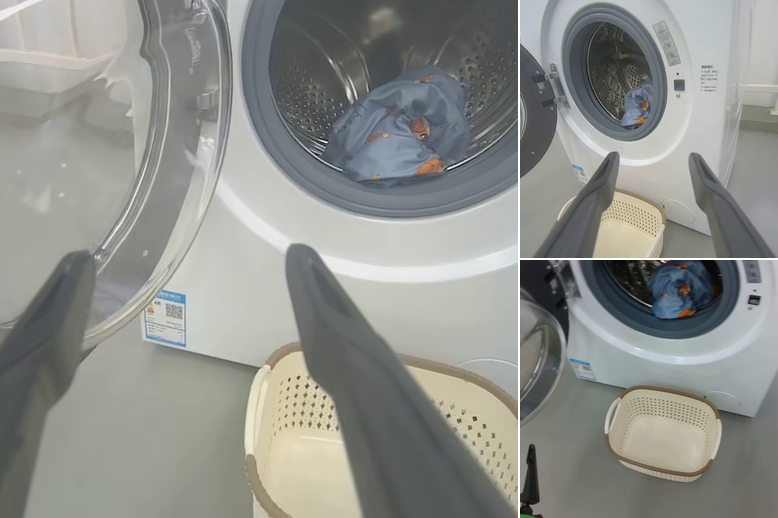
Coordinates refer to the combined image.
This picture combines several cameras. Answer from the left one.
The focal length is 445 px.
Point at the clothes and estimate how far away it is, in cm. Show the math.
Position in the image: (398, 140)
Endpoints: (376, 88), (421, 175)
Span in pixels = √((421 - 376)² + (175 - 88)²) = 98 px
Real span ≈ 12.3 cm
Distance = focal length × real span / span in pixels = 445 × 12.3 / 98 = 55.9 cm
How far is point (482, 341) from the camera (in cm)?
53.6
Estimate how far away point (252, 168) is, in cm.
53.0
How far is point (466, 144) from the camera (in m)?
0.54
